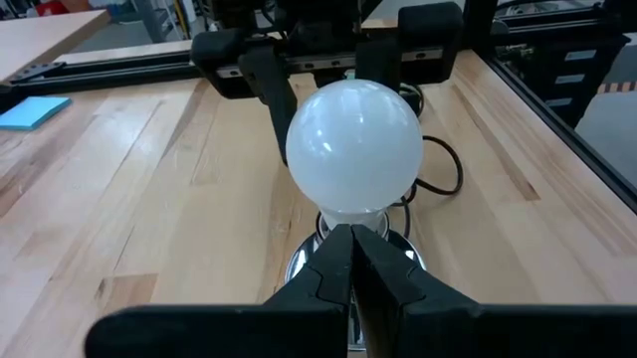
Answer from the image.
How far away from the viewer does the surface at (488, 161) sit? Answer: 315 millimetres.
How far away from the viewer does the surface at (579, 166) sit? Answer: 299 millimetres.
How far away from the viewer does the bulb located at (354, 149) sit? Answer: 124 millimetres.
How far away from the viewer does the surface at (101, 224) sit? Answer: 298 millimetres.
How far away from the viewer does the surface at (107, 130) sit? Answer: 416 millimetres.
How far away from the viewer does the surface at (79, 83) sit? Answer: 504 millimetres.
